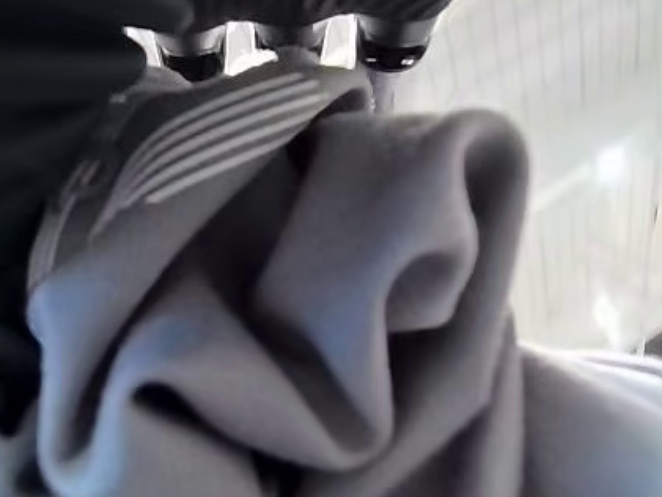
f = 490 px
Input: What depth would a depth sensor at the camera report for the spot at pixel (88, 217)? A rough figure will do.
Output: Around 0.06 m.
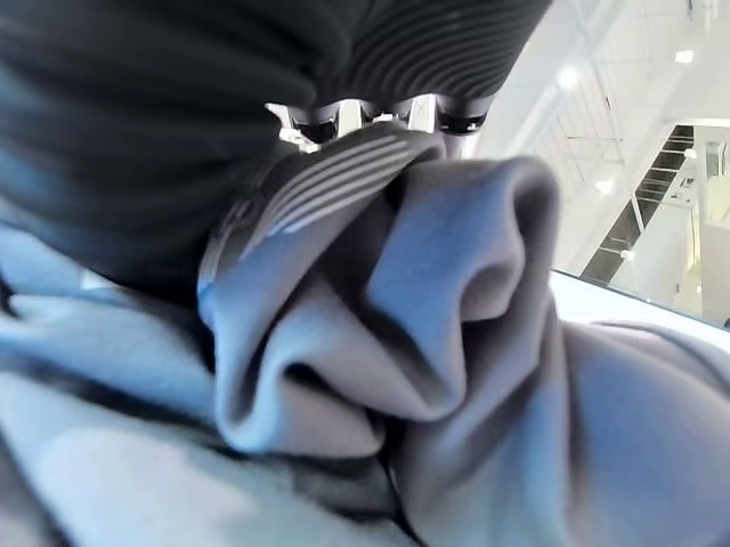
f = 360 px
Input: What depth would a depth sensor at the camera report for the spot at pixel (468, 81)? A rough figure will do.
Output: Around 0.08 m.
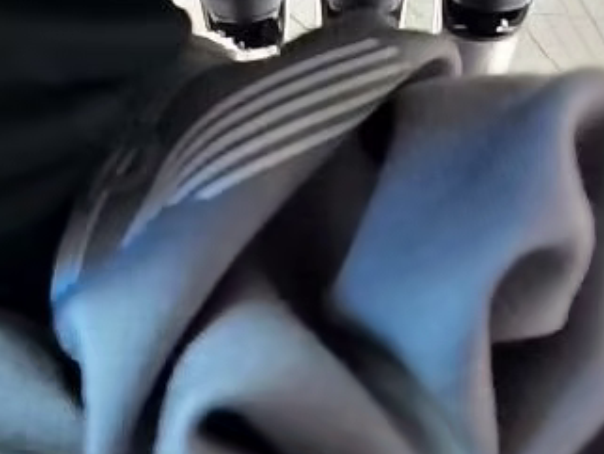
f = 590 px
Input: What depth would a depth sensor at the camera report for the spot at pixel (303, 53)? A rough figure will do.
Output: Around 0.08 m.
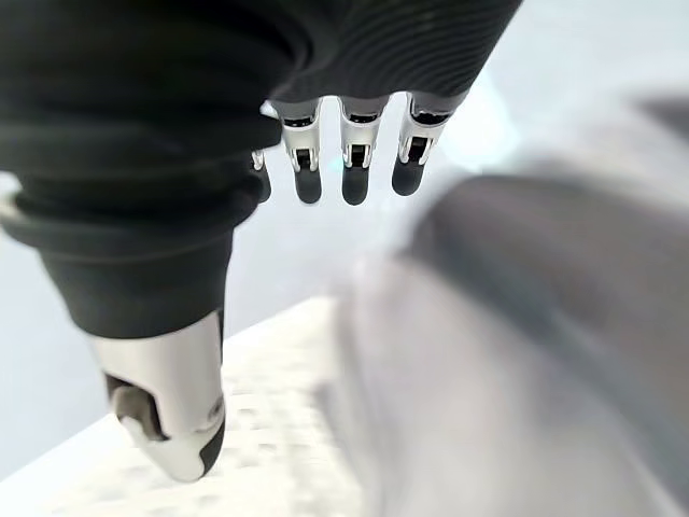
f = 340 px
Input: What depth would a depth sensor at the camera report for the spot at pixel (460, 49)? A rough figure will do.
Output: Around 0.07 m.
